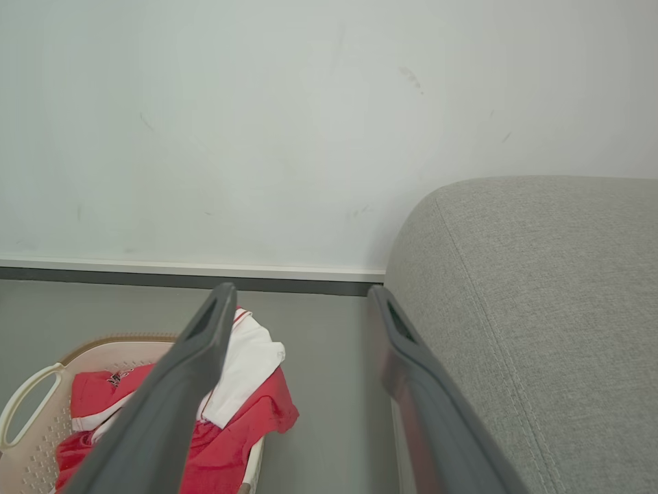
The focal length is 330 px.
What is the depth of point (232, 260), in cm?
73.6
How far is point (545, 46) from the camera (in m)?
0.436
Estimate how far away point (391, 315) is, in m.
0.092
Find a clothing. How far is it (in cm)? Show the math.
Pixel: (256, 354)
Endpoints: (224, 427), (263, 327)
Size in the image = √((263 − 224)² + (427 − 327)²) = 107 px
Real size ≈ 13.0 cm
Depth = focal length × real size / size in the image = 330 × 13.0 / 107 = 40.1 cm
